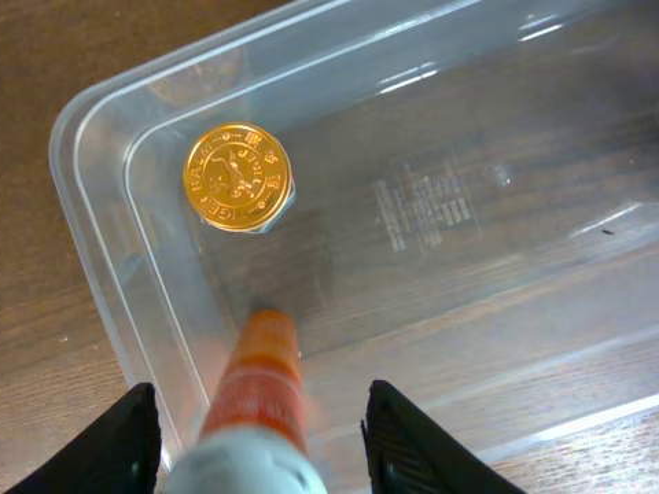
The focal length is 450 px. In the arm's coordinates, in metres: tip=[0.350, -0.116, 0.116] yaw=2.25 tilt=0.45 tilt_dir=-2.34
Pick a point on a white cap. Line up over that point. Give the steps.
White cap: pixel (245, 461)
Spot straight below the gripper: (261, 405)
Error right in the picture: about -0.002 m
Error up in the picture: about -0.005 m
Picture right, in the arm's axes = (cos(yaw), sin(yaw)) = (cos(2.25), sin(2.25)) = (-0.628, 0.778)
Picture up, in the arm's axes = (-sin(yaw), cos(yaw)) = (-0.778, -0.628)
Move = error right * picture right + error up * picture up = -0.002 * (-0.628, 0.778) + (-0.005) * (-0.778, -0.628) = (0.005, 0.002) m
Goal = tip + move = (0.350, -0.116) + (0.005, 0.002) = (0.355, -0.114) m
Length of the move = sqrt(0.005^2 + 0.002^2) = 0.005 m
Lined up before moving (within 0.02 m)? 0.005 < 0.02, so yes
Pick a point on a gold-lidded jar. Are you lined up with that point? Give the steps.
Gold-lidded jar: pixel (239, 185)
Spot straight below the gripper: (261, 405)
Error right in the picture: about -0.014 m
Error up in the picture: about 0.055 m
Picture right, in the arm's axes = (cos(yaw), sin(yaw)) = (cos(2.25), sin(2.25)) = (-0.628, 0.778)
Picture up, in the arm's axes = (-sin(yaw), cos(yaw)) = (-0.778, -0.628)
Move = error right * picture right + error up * picture up = -0.014 * (-0.628, 0.778) + 0.055 * (-0.778, -0.628) = (-0.034, -0.045) m
Goal = tip + move = (0.350, -0.116) + (-0.034, -0.045) = (0.316, -0.161) m
Length of the move = sqrt((-0.034)^2 + (-0.045)^2) = 0.056 m
Lined up (within 0.02 m)? 0.056 >= 0.02, so no
